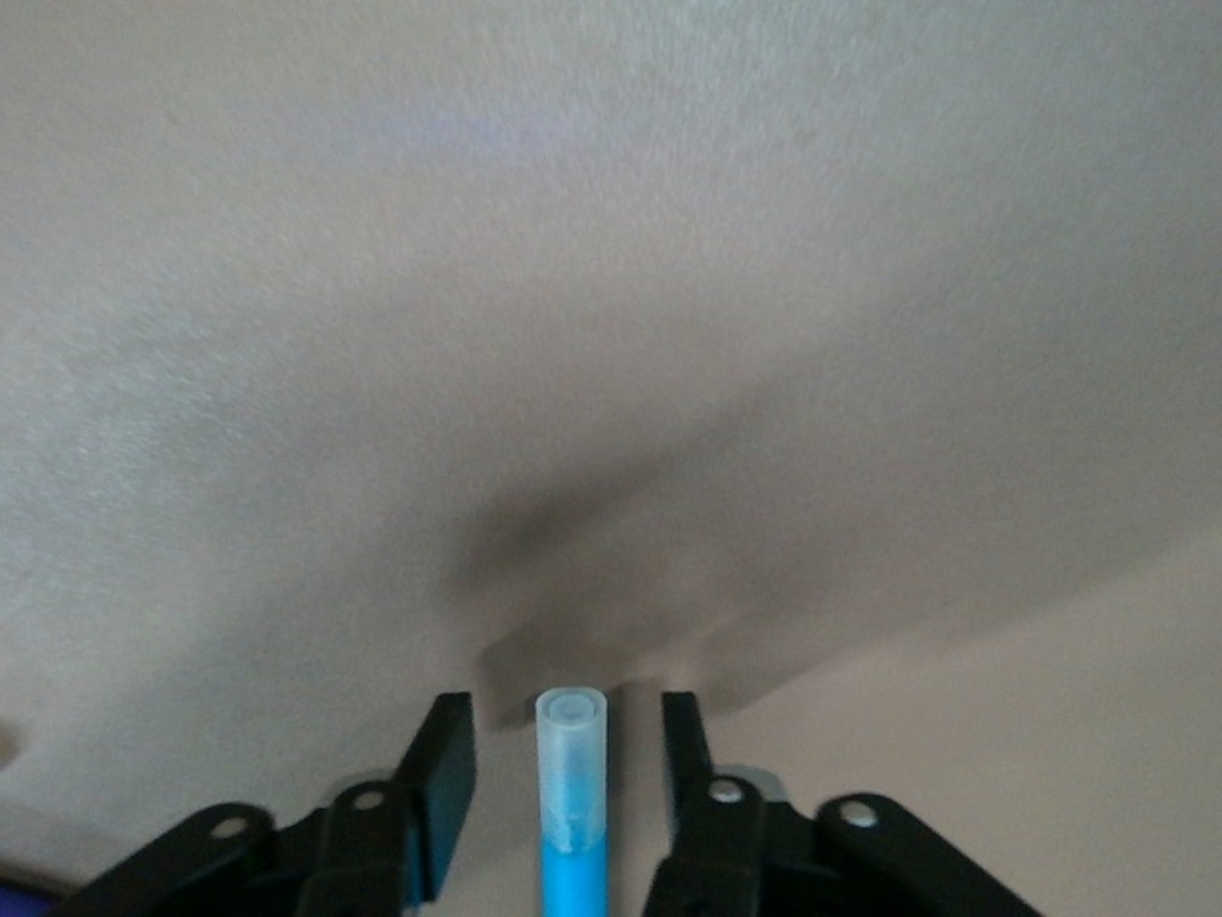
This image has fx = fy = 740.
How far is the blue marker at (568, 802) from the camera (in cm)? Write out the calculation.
True size ~ 1.4 cm
Edges: (539, 802), (606, 802)
Size in pixels = 606 - 539 = 67 px
Depth = focal length * true size / size in pixels = 740 * 1.4 / 67 = 15.5 cm
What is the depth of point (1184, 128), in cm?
13.5
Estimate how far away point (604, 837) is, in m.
0.16
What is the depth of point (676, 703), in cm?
15.1
